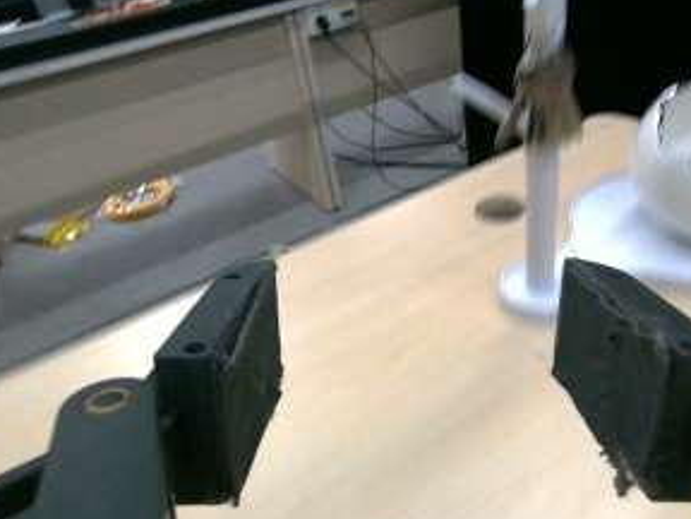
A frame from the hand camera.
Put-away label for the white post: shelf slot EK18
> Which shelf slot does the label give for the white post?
Shelf slot EK18
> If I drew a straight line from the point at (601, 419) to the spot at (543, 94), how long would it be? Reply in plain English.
Roughly 24.1 centimetres.
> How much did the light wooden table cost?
The photo can't show what the table cost, so I can't tell.
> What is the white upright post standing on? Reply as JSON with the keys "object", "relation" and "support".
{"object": "white upright post", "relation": "on", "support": "light wooden table"}
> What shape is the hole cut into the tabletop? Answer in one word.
Round
